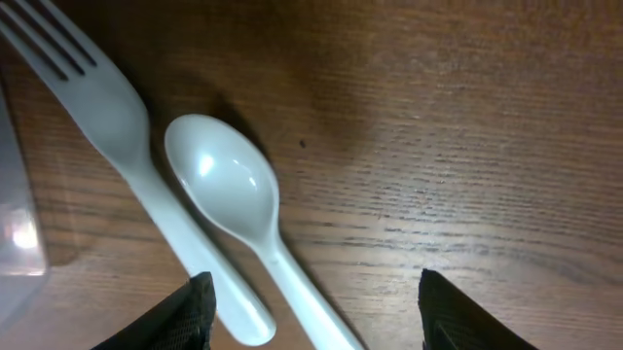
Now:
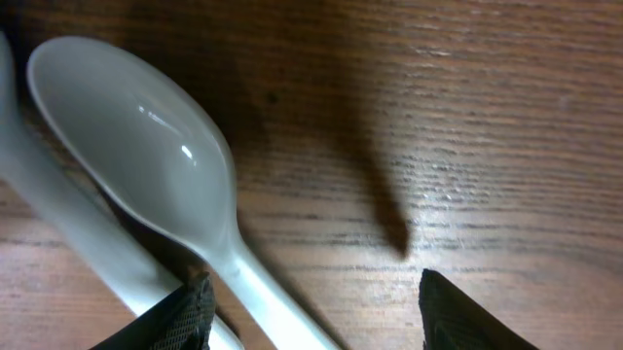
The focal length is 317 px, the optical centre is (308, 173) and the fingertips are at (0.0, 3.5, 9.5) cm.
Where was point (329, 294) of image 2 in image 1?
[340, 283]
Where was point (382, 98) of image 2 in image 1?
[376, 145]
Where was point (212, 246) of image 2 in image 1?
[260, 243]
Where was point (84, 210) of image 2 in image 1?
[179, 215]
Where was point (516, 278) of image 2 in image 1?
[482, 276]
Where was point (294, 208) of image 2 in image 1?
[316, 217]
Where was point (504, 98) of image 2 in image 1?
[460, 145]
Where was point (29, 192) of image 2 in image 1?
[145, 204]
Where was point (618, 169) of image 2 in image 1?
[550, 194]
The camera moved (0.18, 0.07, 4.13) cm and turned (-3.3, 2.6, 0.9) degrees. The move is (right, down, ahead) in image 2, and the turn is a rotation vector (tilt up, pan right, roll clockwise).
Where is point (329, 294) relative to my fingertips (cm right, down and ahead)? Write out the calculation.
In image 1: (340, 283)
Lens distortion: small
With the camera's turn undone = (340, 283) rotated by (3.3, -2.6, -0.9) degrees = (327, 262)
Disparity in y = 262 − 294 = -32 px
Pixels from centre = 262 − 173 = 89 px
Depth = (focal length × move down − pixels from centre × move ahead) ÷ disparity = (317 × 0.07 − 89 × 4.13) ÷ (-32) = (22.19 − 367.57) ÷ (-32) = -345.38 ÷ (-32) = 10.8 cm
Right of the camera = (x − centre x) × depth ÷ focal length = (329 − 308) × 10.8 ÷ 317 = 0.7 cm
Down from the camera = (y − centre y) × depth ÷ focal length = (294 − 173) × 10.8 ÷ 317 = 4.1 cm
From the fingertips = (right, down, depth) − fingertips = (0.7, 4.1, 10.8) − (0.0, 3.5, 9.5) = (0.7, 0.6, 1.3) cm
Between the fingers? maybe
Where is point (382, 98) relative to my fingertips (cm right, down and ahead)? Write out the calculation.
In image 1: (376, 145)
Lens distortion: small
With the camera's turn undone = (376, 145) rotated by (3.3, -2.6, -0.9) degrees = (361, 126)
Disparity in y = 126 − 98 = 28 px
Pixels from centre = 126 − 173 = -47 px
Depth = (focal length × move down − pixels from centre × move ahead) ÷ disparity = (317 × 0.07 − (-47) × 4.13) ÷ 28 = (22.19 − (-194.11)) ÷ 28 = 216.3 ÷ 28 = 7.7 cm
Right of the camera = (x − centre x) × depth ÷ focal length = (382 − 308) × 7.7 ÷ 317 = 1.8 cm
Down from the camera = (y − centre y) × depth ÷ focal length = (98 − 173) × 7.7 ÷ 317 = -1.8 cm
From the fingertips = (right, down, depth) − fingertips = (1.8, -1.8, 7.7) − (0.0, 3.5, 9.5) = (1.8, -5.3, -1.8) cm
Between the fingers? no
